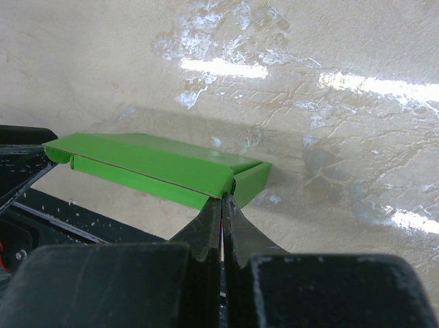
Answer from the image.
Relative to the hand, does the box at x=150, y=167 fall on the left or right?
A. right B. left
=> B
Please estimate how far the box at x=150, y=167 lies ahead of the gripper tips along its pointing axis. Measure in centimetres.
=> 1.5 cm
